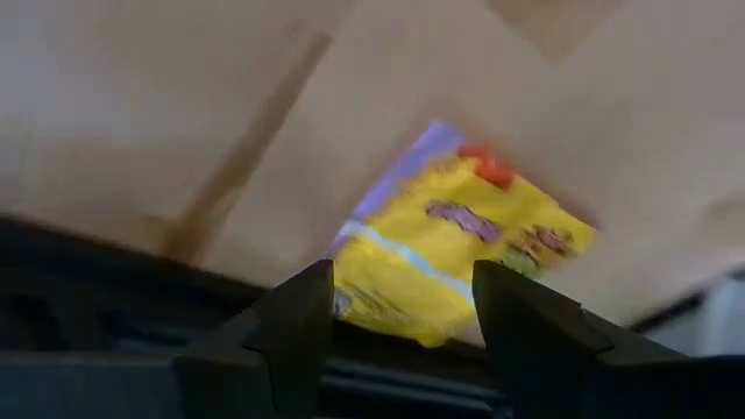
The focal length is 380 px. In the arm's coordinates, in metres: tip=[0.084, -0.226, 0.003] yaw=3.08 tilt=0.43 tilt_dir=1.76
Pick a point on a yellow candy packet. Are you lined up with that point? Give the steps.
Yellow candy packet: at (459, 251)
Where the gripper would land: (401, 237)
Offset right in the picture ≈ 0.020 m
Offset up in the picture ≈ -0.008 m
Picture right, in the arm's axes = (cos(yaw), sin(yaw)) = (cos(3.08), sin(3.08)) = (-0.998, 0.062)
Picture up, in the arm's axes = (-sin(yaw), cos(yaw)) = (-0.062, -0.998)
Move = offset right × picture right + offset up × picture up = 0.020 × (-0.998, 0.062) + (-0.008) × (-0.062, -0.998) = (-0.019, 0.009) m
Goal = tip + move = (0.084, -0.226) + (-0.019, 0.009) = (0.065, -0.217) m
Distance to move = √((-0.019)² + 0.009²) = 0.021 m
Lined up (within 0.02 m)? 0.021 ≥ 0.02, so no
